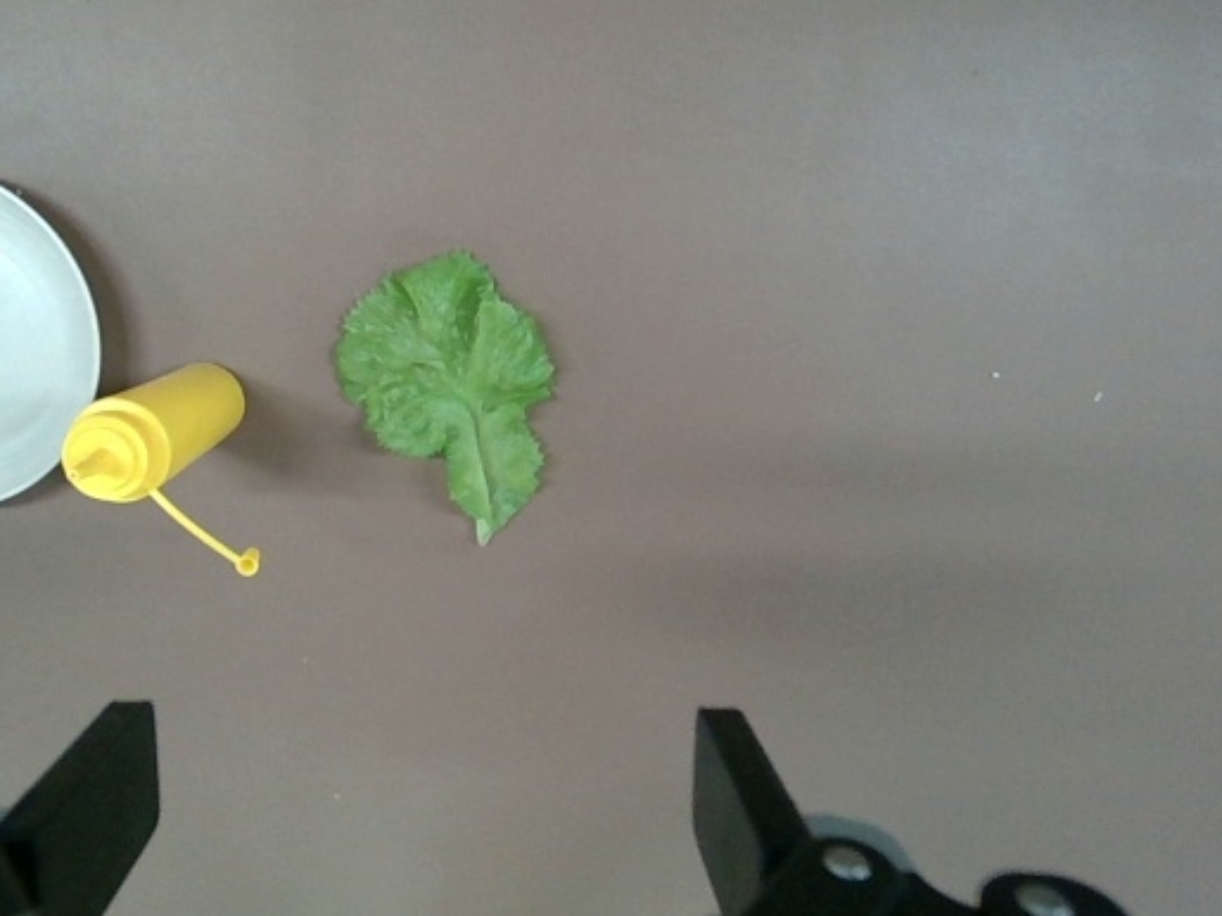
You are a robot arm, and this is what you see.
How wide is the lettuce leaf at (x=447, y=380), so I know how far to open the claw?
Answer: 14.4cm.
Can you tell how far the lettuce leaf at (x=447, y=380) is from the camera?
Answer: 52.8cm.
